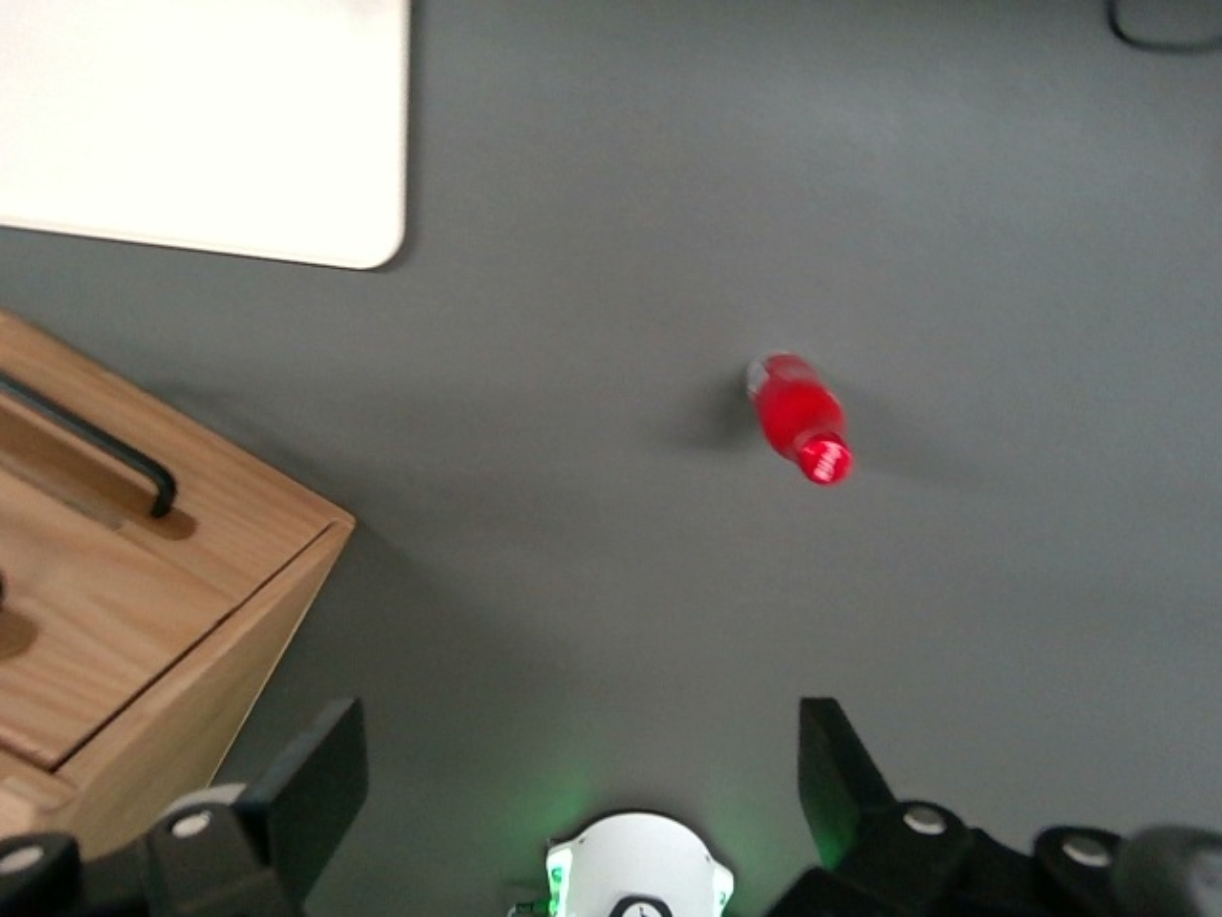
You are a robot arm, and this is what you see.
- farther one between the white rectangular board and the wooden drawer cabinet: the white rectangular board
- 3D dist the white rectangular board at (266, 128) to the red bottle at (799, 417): 43.9cm
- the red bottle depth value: 44.6cm
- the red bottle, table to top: 18.8cm
